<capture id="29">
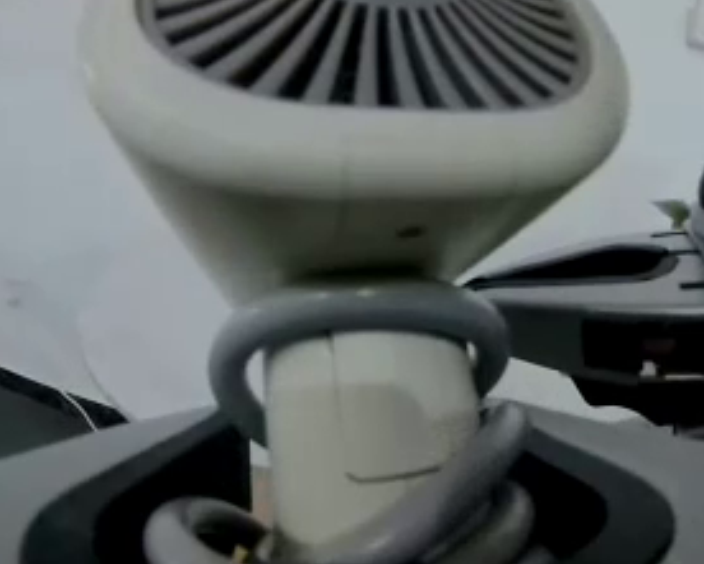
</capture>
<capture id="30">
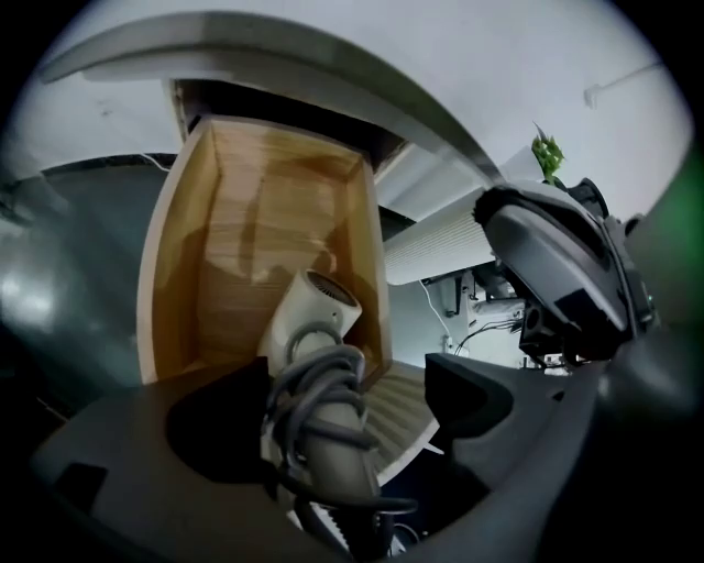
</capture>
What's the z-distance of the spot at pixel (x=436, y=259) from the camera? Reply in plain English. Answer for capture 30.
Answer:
The camera is 28 in from the spot at pixel (x=436, y=259).
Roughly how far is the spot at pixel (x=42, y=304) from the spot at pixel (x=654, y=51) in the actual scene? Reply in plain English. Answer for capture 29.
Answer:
It comes to 72 in.
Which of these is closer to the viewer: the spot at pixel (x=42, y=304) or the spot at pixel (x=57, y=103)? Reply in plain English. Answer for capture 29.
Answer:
Looks like the spot at pixel (x=57, y=103).
